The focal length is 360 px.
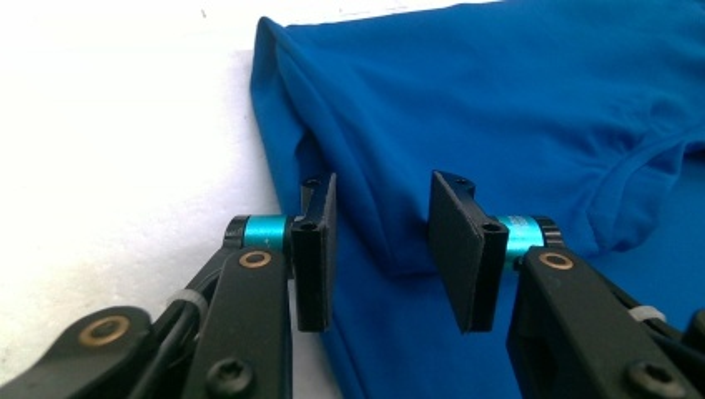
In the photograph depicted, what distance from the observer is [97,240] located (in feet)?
0.335

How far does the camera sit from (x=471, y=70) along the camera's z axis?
0.548ft

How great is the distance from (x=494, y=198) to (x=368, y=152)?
0.052 m

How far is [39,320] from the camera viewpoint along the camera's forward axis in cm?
9.0

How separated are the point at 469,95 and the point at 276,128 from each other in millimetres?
91

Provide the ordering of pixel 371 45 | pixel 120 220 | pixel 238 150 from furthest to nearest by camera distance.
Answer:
pixel 371 45 > pixel 238 150 > pixel 120 220

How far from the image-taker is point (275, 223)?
0.084m

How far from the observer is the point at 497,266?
77 millimetres

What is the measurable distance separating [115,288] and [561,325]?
106mm

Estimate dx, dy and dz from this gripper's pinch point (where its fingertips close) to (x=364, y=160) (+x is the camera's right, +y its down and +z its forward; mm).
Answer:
(-6, -14, 3)

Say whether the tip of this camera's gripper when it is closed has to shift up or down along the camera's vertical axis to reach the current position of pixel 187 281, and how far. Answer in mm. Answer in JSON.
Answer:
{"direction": "down", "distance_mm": 22}

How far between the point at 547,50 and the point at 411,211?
0.150 m

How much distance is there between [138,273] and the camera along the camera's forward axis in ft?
0.330

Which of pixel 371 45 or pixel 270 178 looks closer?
pixel 270 178

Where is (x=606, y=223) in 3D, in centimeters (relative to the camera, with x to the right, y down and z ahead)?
(9.4, 0.9, 13.3)

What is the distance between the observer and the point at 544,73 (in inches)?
7.26

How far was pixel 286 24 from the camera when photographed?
6.51 inches

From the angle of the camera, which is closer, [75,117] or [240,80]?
[75,117]

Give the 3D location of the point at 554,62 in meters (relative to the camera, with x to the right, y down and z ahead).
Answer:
(0.108, -0.074, 0.193)

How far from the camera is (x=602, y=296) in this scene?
0.063m

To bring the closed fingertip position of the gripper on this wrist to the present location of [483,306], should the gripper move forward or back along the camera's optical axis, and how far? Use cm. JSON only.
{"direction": "back", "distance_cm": 3.2}

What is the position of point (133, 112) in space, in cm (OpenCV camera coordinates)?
(-7.6, -3.0, 12.5)

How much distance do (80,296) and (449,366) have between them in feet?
0.324

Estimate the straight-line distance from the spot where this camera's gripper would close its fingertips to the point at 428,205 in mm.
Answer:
14

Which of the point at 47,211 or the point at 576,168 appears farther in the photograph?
the point at 576,168

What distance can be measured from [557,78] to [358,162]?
136mm

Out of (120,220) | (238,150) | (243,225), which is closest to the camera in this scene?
(243,225)
